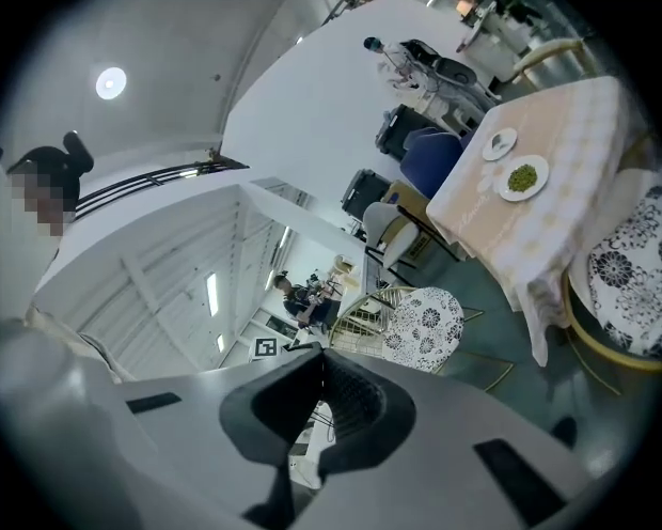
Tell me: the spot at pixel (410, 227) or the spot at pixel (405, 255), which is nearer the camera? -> The spot at pixel (410, 227).
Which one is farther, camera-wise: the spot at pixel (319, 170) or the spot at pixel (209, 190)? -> The spot at pixel (319, 170).
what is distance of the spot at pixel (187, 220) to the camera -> 1.35m.
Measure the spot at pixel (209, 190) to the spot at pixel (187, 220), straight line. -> 0.40m.
